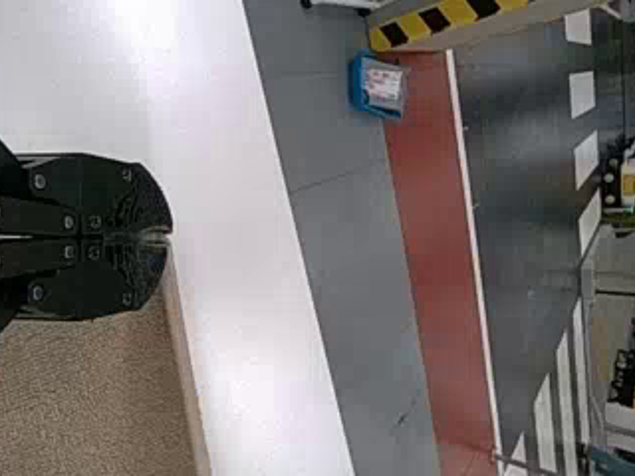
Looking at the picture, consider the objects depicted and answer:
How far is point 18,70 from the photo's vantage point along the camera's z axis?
0.719 ft

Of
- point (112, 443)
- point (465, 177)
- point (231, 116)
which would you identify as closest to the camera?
point (112, 443)

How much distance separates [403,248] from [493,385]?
5.373 feet

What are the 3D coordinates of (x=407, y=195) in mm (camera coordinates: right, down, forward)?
(460, -218, 2195)

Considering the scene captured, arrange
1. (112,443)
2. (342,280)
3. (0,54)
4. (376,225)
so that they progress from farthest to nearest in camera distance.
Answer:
(376,225) > (342,280) > (112,443) > (0,54)

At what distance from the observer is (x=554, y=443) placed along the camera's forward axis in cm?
444.8

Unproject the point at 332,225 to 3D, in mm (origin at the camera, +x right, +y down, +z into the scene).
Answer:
(59, -52, 1718)

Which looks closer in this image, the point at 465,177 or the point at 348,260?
the point at 348,260

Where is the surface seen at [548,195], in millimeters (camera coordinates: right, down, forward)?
(2391, -442, 4439)

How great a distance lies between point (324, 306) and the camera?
5.501 ft

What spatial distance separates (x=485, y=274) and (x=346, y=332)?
5.329ft

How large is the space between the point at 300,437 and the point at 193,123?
0.920ft

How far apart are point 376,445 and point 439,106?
1.847 meters

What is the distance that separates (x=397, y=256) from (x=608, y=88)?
796.2 cm

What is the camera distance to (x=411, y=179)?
2221 millimetres

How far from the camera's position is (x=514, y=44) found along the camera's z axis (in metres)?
3.641

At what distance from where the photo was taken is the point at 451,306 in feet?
8.489

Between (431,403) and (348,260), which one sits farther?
(431,403)

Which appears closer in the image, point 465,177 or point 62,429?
point 62,429

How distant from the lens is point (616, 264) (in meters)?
7.235

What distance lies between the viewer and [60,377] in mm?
235

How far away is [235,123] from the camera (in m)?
0.328

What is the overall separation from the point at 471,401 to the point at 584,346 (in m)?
3.922
